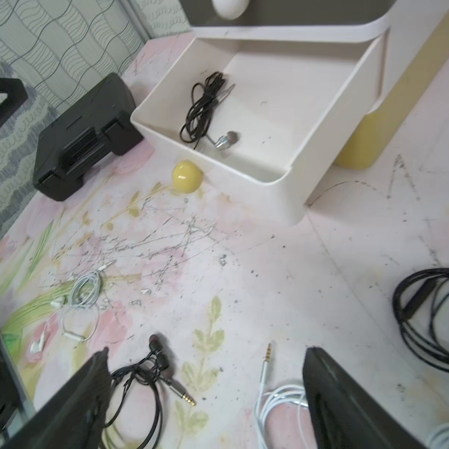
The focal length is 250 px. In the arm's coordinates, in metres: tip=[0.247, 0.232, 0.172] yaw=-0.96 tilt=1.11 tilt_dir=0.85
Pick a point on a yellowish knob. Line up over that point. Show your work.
Yellowish knob: at (187, 175)
Spot straight below the gripper: (284, 384)
Offset right in the picture ≈ -0.041 m
Offset up in the picture ≈ 0.144 m
Picture right, in the arm's axes = (cos(yaw), sin(yaw)) = (cos(-0.96), sin(-0.96)) = (0.574, -0.819)
Picture up, in the arm's axes = (-sin(yaw), cos(yaw)) = (0.819, 0.574)
Move = offset right × picture right + offset up × picture up = -0.041 × (0.574, -0.819) + 0.144 × (0.819, 0.574) = (0.094, 0.116) m
Target = tip + move = (0.247, 0.232) + (0.094, 0.116) = (0.341, 0.348) m
Length of the move = √(0.094² + 0.116²) = 0.149 m
Lined up before the move (within 0.02 m)? 0.149 ≥ 0.02, so no
